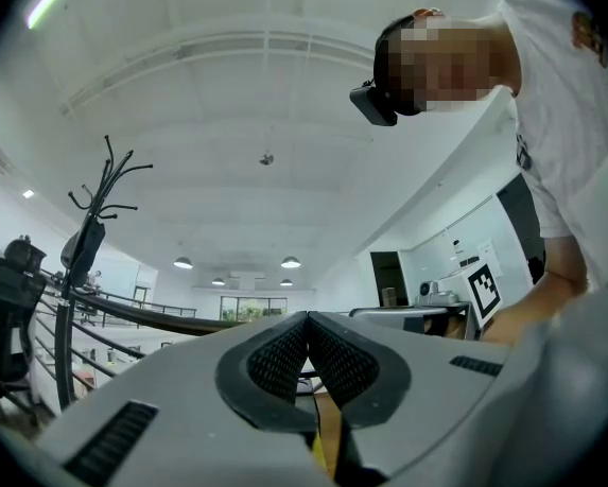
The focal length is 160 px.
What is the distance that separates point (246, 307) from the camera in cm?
769.7

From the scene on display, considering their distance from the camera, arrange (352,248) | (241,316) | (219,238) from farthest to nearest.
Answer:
(241,316), (219,238), (352,248)

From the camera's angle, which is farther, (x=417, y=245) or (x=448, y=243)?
(x=417, y=245)

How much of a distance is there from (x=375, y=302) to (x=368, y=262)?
1148mm

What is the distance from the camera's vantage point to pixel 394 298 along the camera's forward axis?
8.463ft

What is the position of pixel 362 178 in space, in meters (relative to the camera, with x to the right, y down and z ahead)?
(1.313, -1.458, 3.329)

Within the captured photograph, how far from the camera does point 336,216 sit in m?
4.88

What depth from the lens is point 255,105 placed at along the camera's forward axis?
7.086 feet

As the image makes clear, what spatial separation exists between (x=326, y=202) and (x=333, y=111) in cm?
261.9

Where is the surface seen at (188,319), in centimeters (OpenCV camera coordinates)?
(-52.1, 34.8, 60.2)

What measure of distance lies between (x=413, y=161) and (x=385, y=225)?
1252mm

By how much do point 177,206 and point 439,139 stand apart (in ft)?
20.64

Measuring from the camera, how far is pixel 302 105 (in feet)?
7.35

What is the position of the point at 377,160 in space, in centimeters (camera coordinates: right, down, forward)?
(142.3, -161.0, 273.7)

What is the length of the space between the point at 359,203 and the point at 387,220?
106.5 centimetres

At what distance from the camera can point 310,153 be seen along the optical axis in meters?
3.17

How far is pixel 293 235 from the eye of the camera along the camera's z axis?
6.24 meters

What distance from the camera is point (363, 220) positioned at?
3.42m

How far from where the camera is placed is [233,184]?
379.4 centimetres

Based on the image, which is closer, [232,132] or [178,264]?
[232,132]

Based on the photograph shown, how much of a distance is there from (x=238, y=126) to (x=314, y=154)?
1654 millimetres

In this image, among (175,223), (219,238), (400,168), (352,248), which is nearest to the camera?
(400,168)
